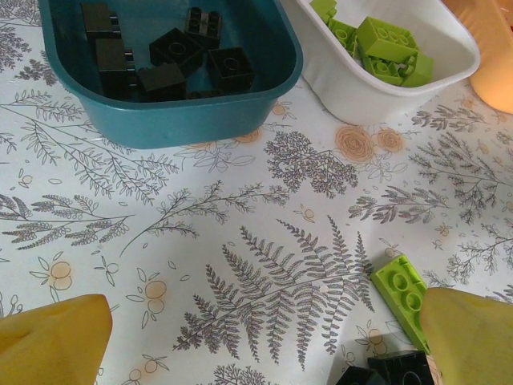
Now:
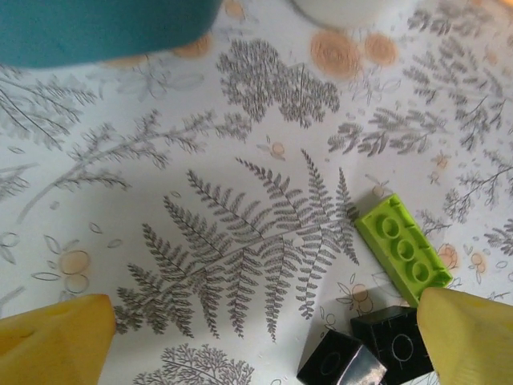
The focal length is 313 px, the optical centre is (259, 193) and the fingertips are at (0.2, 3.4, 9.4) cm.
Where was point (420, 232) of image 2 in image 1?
[426, 288]
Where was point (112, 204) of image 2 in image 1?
[185, 248]
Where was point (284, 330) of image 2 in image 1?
[312, 361]
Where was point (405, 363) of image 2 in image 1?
out of view
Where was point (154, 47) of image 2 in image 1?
[222, 137]
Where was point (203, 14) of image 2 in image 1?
[260, 116]
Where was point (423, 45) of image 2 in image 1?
[425, 138]
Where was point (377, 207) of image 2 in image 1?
[388, 264]
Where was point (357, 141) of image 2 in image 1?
[372, 211]
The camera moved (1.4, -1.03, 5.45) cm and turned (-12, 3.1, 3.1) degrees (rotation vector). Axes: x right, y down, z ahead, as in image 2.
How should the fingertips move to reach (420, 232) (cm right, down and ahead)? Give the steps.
Match in image 1: (426, 288)
Lens distortion: small
Corrected for the turn = (426, 288) rotated by (12, -3.1, -3.1) degrees = (402, 210)
Disparity in y = 210 − 232 = -22 px
Pixels from centre = 210 − 193 = 17 px
Depth = (focal length × move down − pixels from centre × move ahead) ÷ disparity = (313 × (-1.03) − 17 × 5.45) ÷ (-22) = (-322.39 − 92.65) ÷ (-22) = -415.04 ÷ (-22) = 18.9 cm
Right of the camera = (x − centre x) × depth ÷ focal length = (420 − 259) × 18.9 ÷ 313 = 9.7 cm
Down from the camera = (y − centre y) × depth ÷ focal length = (232 − 193) × 18.9 ÷ 313 = 2.4 cm
From the fingertips = (right, down, depth) − fingertips = (9.7, 2.4, 18.9) − (0.2, 3.4, 9.4) = (9.5, -1.0, 9.5) cm
Would the fingertips close on that exact spot? no
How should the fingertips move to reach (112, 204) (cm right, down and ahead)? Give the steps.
Match in image 1: (185, 248)
Lens distortion: small
Corrected for the turn = (185, 248) rotated by (12, -3.1, -3.1) degrees = (169, 187)
Disparity in x = 169 − 112 = 57 px
Pixels from centre = 169 − 259 = -90 px
Depth = (focal length × move right − pixels from centre × move ahead) ÷ disparity = (313 × 1.4 − (-90) × 5.45) ÷ 57 = (438.2 − (-490.5)) ÷ 57 = 928.7 ÷ 57 = 16.3 cm
Right of the camera = (x − centre x) × depth ÷ focal length = (112 − 259) × 16.3 ÷ 313 = -7.7 cm
Down from the camera = (y − centre y) × depth ÷ focal length = (204 − 193) × 16.3 ÷ 313 = 0.6 cm
From the fingertips = (right, down, depth) − fingertips = (-7.7, 0.6, 16.3) − (0.2, 3.4, 9.4) = (-7.9, -2.8, 6.9) cm
Would the fingertips close on that exact spot? no
